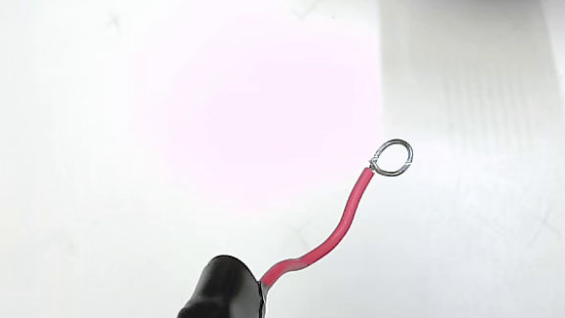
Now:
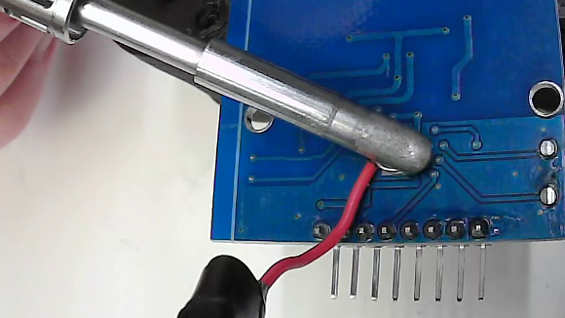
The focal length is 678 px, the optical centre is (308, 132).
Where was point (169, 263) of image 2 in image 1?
[289, 63]
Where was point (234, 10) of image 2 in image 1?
out of view
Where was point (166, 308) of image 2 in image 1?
[284, 94]
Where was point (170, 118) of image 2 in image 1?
out of view
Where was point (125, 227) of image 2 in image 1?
[242, 41]
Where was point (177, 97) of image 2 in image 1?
out of view
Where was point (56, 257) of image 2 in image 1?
[161, 67]
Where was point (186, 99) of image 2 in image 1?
out of view
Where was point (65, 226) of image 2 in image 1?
[174, 44]
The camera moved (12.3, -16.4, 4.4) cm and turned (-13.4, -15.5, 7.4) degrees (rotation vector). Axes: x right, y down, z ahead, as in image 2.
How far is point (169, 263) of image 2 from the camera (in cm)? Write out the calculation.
Match in image 1: (289, 63)
Lens distortion: small
Corrected for the turn = (289, 63) rotated by (13.4, 15.5, -7.4) degrees = (460, -118)
Disparity in y = -118 - 263 = -381 px
Pixels from centre = -118 - 132 = -250 px
Depth = (focal length * move down - pixels from centre * move ahead) / disparity = (678 * (-16.4) - (-250) * 4.4) / (-381) = (-11119.2 - (-1100)) / (-381) = -10019.2 / (-381) = 26.3 cm
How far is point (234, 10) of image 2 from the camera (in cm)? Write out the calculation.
Match in image 1: out of view, so can't triangulate
Depth: about 17.8 cm
